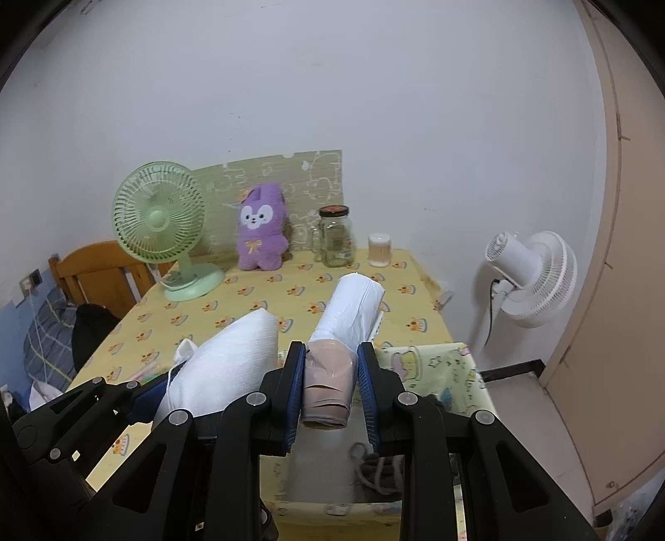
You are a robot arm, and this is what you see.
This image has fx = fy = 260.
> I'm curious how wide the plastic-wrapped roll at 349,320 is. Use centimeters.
About 2.2 centimeters across.
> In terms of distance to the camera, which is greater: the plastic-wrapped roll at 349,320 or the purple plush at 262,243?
The purple plush.
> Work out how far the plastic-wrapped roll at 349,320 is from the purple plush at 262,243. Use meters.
Around 0.530 meters, point to point.
